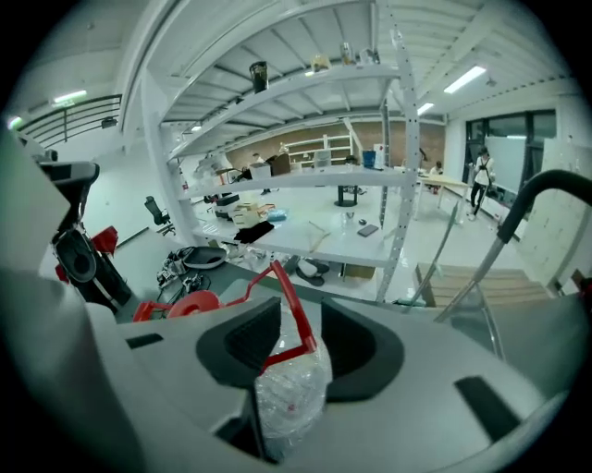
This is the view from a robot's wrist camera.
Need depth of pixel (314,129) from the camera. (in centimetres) 470.2 centimetres
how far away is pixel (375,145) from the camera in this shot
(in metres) 3.960 metres
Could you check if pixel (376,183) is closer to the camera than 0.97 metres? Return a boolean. True
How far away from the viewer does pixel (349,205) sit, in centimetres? 294.3 centimetres
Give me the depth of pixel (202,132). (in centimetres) 68.4 centimetres
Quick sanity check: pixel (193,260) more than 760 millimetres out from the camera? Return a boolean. True
